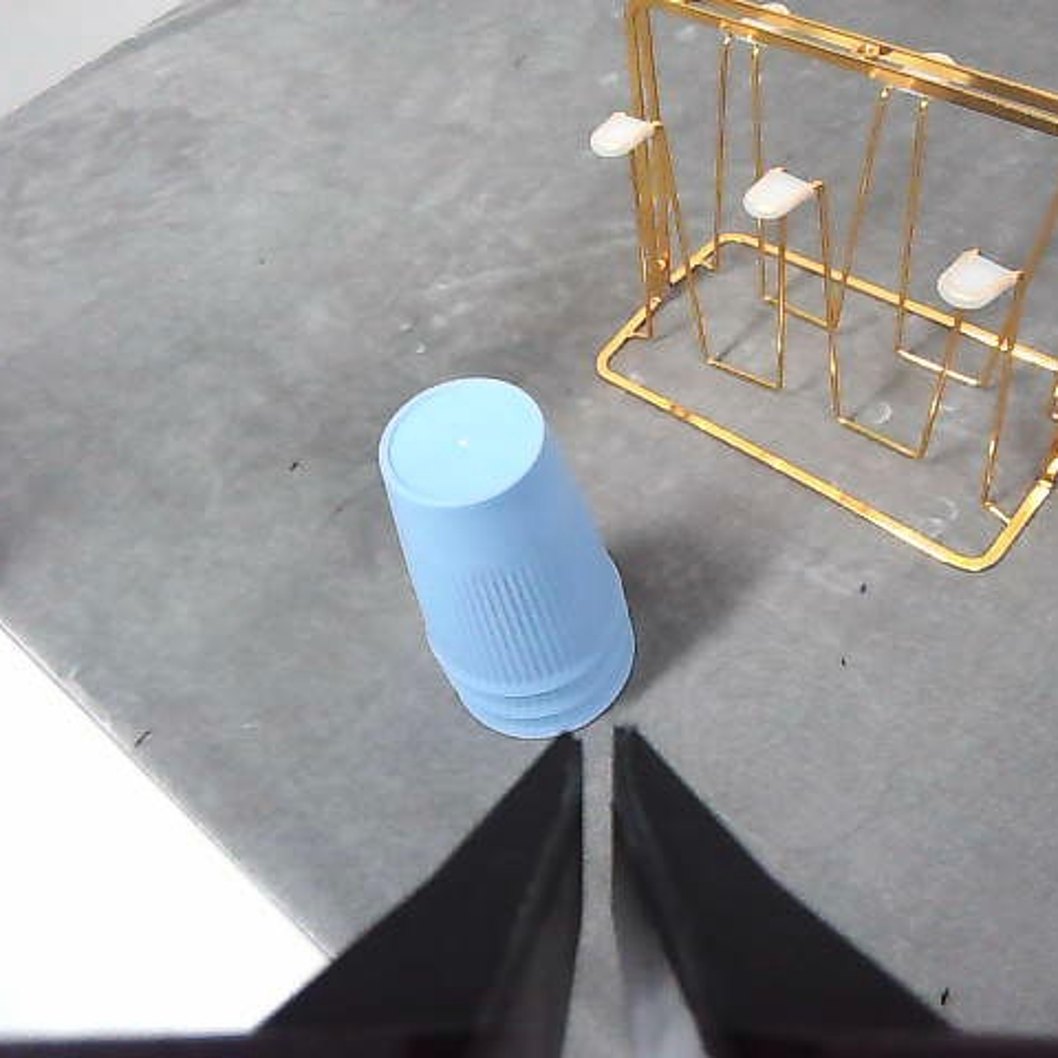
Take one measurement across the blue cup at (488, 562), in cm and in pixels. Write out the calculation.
Real size ~ 7.0 cm
Endpoints: (412, 584), (596, 532)
Size in pixels = sqrt((596 - 412)**2 + (584 - 532)**2) = 191 px
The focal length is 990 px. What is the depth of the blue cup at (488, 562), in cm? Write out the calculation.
Depth = focal length * real size / size in pixels = 990 * 7.0 / 191 = 36.3 cm
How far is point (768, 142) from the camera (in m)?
0.628
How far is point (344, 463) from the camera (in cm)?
52.8
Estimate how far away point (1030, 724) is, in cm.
39.4
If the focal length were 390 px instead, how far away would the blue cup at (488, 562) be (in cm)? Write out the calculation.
Depth = focal length * real size / size in pixels = 390 * 7.0 / 191 = 14.3 cm
